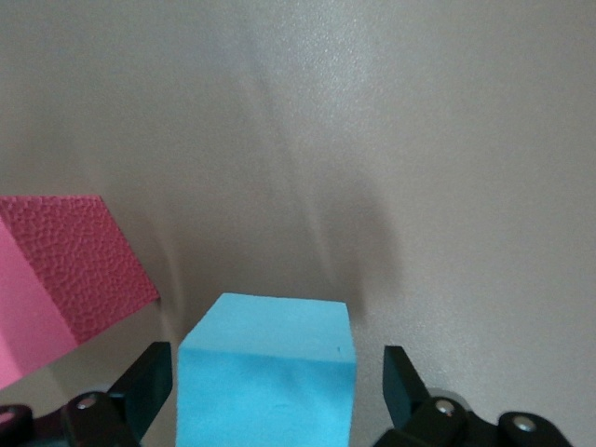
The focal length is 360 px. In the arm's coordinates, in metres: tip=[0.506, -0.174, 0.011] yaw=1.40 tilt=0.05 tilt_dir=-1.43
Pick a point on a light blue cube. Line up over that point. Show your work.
Light blue cube: at (270, 363)
Going straight down, the gripper lands at: (278, 363)
Gap right in the picture ≈ 0.003 m
Gap up in the picture ≈ 0.021 m
Picture right, in the arm's axes = (cos(yaw), sin(yaw)) = (cos(1.40), sin(1.40)) = (0.170, 0.985)
Picture up, in the arm's axes = (-sin(yaw), cos(yaw)) = (-0.985, 0.170)
Move = gap right × picture right + gap up × picture up = 0.003 × (0.170, 0.985) + 0.021 × (-0.985, 0.170) = (-0.020, 0.007) m
New position = tip + move = (0.506, -0.174) + (-0.020, 0.007) = (0.486, -0.167) m
Length of the move = √((-0.020)² + 0.007²) = 0.021 m
Lined up before moving (within 0.02 m)? 0.021 ≥ 0.02, so no
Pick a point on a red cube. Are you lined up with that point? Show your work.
Red cube: at (85, 260)
Going straight down, the gripper lands at: (278, 363)
Gap right in the picture ≈ -0.075 m
Gap up in the picture ≈ 0.053 m
Picture right, in the arm's axes = (cos(yaw), sin(yaw)) = (cos(1.40), sin(1.40)) = (0.170, 0.985)
Picture up, in the arm's axes = (-sin(yaw), cos(yaw)) = (-0.985, 0.170)
Move = gap right × picture right + gap up × picture up = -0.075 × (0.170, 0.985) + 0.053 × (-0.985, 0.170) = (-0.065, -0.065) m
New position = tip + move = (0.506, -0.174) + (-0.065, -0.065) = (0.441, -0.239) m
Length of the move = √((-0.065)² + (-0.065)²) = 0.092 m
Lined up (within 0.02 m)? 0.092 ≥ 0.02, so no
